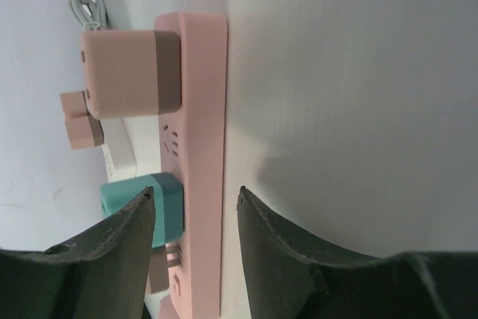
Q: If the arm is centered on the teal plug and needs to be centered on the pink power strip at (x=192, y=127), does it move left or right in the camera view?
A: right
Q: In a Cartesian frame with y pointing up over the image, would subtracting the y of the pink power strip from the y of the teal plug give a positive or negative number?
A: negative
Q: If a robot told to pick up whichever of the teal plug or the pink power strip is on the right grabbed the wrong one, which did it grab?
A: the teal plug
